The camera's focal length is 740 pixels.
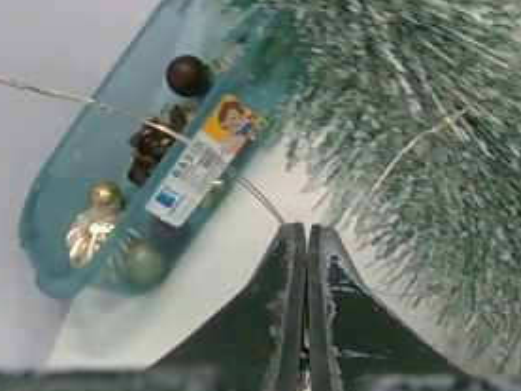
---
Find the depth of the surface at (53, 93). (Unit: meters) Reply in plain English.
From the lens, the surface at (53, 93) is about 0.855 m away.
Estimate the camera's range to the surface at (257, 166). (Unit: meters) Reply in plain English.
The surface at (257, 166) sits 0.691 m from the camera.
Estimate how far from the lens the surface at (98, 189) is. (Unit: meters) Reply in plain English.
The surface at (98, 189) has a depth from the camera of 0.845 m.
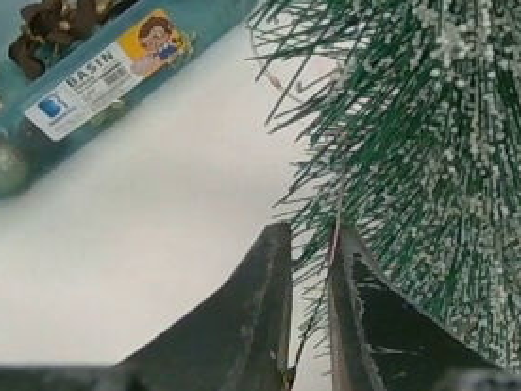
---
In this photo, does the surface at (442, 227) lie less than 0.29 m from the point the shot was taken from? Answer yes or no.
Yes
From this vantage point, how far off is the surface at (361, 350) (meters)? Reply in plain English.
Looking through the camera, the surface at (361, 350) is about 0.086 m away.
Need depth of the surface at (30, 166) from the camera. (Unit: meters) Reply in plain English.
Along the camera's viewing axis, the surface at (30, 166) is 0.592 m out.
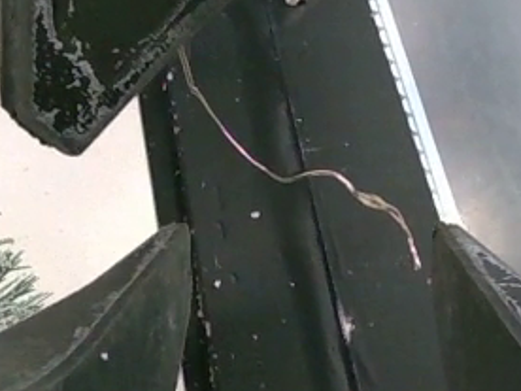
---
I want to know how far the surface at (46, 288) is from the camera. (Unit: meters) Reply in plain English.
The scene depth at the surface at (46, 288) is 0.347 m.
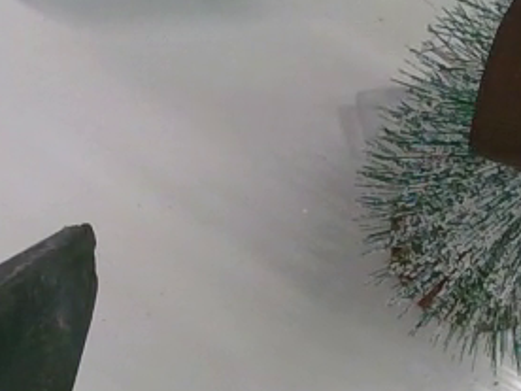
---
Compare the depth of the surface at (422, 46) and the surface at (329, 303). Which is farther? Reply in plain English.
Ranking the surface at (422, 46) and the surface at (329, 303) by depth, the farther comes out as the surface at (422, 46).
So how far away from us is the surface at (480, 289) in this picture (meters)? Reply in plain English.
The depth of the surface at (480, 289) is 0.283 m.
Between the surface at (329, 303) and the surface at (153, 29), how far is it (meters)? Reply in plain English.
The 3D distance between the surface at (153, 29) and the surface at (329, 303) comes to 0.192 m.
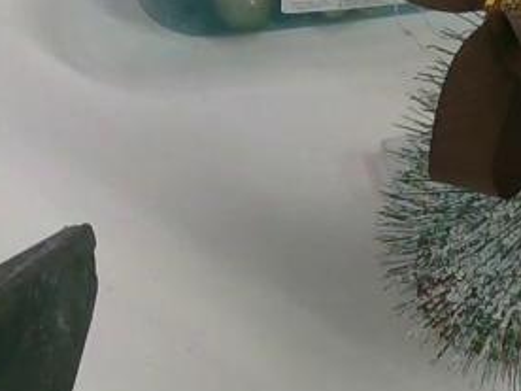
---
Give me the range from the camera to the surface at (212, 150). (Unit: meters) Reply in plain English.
Relative to the camera, the surface at (212, 150) sits at a depth of 0.454 m.
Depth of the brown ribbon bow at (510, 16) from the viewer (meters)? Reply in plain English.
The distance between the lens and the brown ribbon bow at (510, 16) is 0.137 m.
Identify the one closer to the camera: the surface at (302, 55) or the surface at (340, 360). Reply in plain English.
Between the surface at (340, 360) and the surface at (302, 55), the nearer to the camera turns out to be the surface at (340, 360).
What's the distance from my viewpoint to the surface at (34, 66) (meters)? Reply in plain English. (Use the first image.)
Seen from the camera, the surface at (34, 66) lies at a depth of 0.855 m.
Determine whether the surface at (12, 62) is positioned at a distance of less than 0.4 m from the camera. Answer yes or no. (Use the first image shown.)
No
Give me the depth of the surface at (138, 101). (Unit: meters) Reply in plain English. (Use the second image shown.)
By my estimate, the surface at (138, 101) is 0.596 m from the camera.
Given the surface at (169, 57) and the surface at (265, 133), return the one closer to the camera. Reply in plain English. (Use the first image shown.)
Of the surface at (169, 57) and the surface at (265, 133), the one in front from the camera's view is the surface at (265, 133).
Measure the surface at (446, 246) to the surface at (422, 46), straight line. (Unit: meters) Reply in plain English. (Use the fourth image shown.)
The direct distance between the surface at (446, 246) and the surface at (422, 46) works out to 0.195 m.
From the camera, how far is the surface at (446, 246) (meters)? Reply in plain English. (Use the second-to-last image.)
The range from the camera to the surface at (446, 246) is 0.279 m.
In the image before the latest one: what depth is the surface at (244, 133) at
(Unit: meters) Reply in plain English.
The scene depth at the surface at (244, 133) is 0.407 m.
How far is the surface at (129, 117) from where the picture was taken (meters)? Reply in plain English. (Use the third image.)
The photo places the surface at (129, 117) at a depth of 0.384 m.
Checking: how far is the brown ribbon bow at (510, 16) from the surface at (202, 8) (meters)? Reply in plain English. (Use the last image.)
The brown ribbon bow at (510, 16) and the surface at (202, 8) sit about 0.353 m from each other.
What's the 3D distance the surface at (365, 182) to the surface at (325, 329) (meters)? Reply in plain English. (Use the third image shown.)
As the crow flies, the surface at (365, 182) to the surface at (325, 329) is 0.076 m.
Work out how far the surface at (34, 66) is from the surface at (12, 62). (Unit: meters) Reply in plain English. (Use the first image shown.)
The distance from the surface at (34, 66) to the surface at (12, 62) is 0.026 m.
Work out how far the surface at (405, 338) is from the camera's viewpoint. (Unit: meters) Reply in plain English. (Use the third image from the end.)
The depth of the surface at (405, 338) is 0.330 m.
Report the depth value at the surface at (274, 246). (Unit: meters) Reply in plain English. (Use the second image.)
The surface at (274, 246) has a depth from the camera of 0.131 m.
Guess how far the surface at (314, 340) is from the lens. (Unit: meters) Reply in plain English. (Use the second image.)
The photo places the surface at (314, 340) at a depth of 0.416 m.
